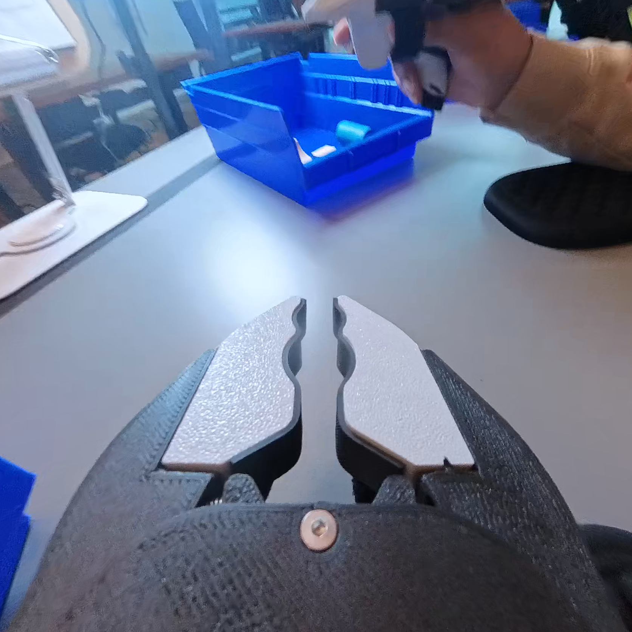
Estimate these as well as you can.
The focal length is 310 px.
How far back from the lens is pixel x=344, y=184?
37.5 centimeters.

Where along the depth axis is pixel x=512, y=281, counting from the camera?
24.0 centimeters.

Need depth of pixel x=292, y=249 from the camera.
31.0 centimeters.

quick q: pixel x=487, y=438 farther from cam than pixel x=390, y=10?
No.

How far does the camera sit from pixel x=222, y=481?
6.2 centimeters.

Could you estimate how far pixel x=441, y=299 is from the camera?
23.7 centimeters.

